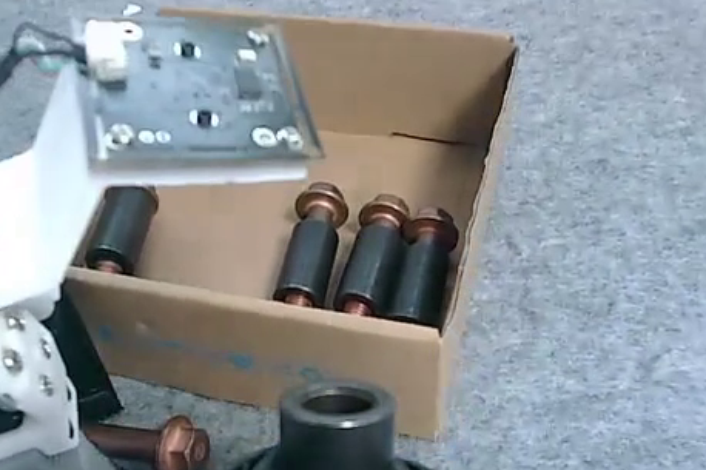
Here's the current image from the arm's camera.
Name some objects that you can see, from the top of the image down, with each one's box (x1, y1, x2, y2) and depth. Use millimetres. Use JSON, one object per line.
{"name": "cardboard box", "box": [68, 15, 516, 438], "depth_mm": 292}
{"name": "copper bolt", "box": [294, 182, 348, 228], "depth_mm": 266}
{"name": "copper bolt", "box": [359, 193, 410, 230], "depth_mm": 259}
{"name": "copper bolt", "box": [402, 206, 459, 251], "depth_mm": 252}
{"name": "copper bolt", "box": [282, 291, 314, 308], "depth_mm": 240}

